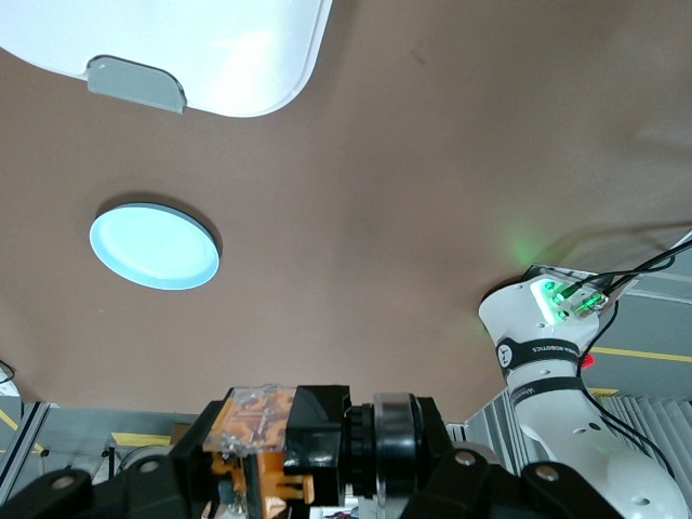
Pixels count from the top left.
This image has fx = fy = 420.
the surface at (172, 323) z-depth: 821 mm
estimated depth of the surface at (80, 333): 841 mm
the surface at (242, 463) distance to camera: 120 mm
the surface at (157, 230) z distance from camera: 624 mm
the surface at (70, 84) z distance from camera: 457 mm
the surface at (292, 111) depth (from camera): 487 mm
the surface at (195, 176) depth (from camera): 554 mm
